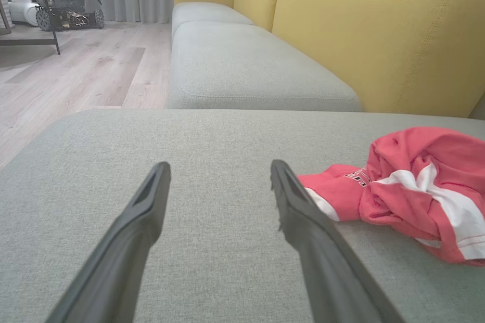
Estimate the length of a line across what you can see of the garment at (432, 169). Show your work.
Actual size ≈ 10.9 cm
Edges: (408, 235), (447, 129)
Size in the image = √((447 − 408)² + (235 − 129)²) = 113 px
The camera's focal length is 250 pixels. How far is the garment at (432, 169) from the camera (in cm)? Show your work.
Distance = focal length × actual size / size in the image = 250 × 10.9 / 113 = 24.1 cm
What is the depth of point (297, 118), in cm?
49.4
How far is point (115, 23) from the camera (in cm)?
327.5
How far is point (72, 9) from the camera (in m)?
2.80
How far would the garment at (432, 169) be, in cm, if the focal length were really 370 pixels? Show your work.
Distance = focal length × actual size / size in the image = 370 × 10.9 / 113 = 35.7 cm
